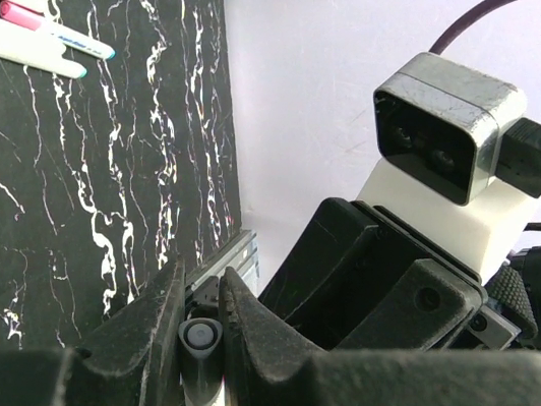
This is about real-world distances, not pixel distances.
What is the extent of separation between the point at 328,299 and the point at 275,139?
0.601 m

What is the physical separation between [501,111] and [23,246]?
12.14 inches

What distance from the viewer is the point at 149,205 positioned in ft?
1.583

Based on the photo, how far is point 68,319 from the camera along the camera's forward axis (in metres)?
0.354

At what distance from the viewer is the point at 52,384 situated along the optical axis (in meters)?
0.031

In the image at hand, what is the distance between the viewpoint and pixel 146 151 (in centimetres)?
47.6

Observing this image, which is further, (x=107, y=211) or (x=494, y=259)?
(x=107, y=211)

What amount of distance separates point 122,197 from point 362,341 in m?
0.335

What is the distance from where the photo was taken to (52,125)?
0.337 m

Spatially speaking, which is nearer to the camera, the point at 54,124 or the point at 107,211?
the point at 54,124

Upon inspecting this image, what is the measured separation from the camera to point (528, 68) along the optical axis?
0.659 meters

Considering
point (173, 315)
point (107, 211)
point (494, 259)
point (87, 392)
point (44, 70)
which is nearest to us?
point (87, 392)

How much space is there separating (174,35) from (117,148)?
7.50 inches

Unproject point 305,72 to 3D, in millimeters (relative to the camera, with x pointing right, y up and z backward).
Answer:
(53, 208, -727)

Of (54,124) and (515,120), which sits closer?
(515,120)

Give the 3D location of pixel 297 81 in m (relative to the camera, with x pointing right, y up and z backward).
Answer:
(0.040, 0.195, -0.733)

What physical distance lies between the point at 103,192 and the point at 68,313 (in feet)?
0.380

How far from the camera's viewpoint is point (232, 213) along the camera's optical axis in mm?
733

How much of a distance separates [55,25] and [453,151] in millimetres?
310

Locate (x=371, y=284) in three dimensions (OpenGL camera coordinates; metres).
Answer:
(0.038, -0.032, -0.177)

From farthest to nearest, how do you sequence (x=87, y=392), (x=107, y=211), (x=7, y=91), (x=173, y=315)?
(x=107, y=211) > (x=7, y=91) > (x=173, y=315) > (x=87, y=392)

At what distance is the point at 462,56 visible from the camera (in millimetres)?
674

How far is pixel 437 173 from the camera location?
0.172 m
